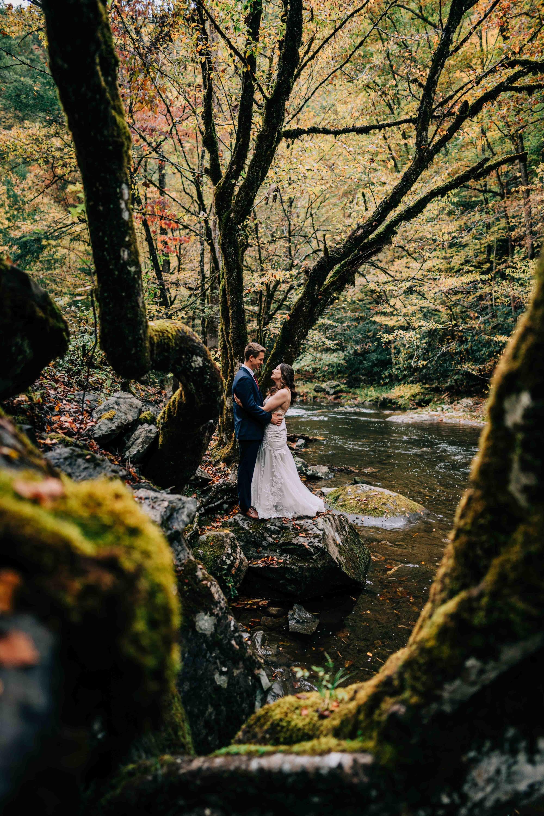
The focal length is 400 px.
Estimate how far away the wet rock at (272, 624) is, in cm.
505.1
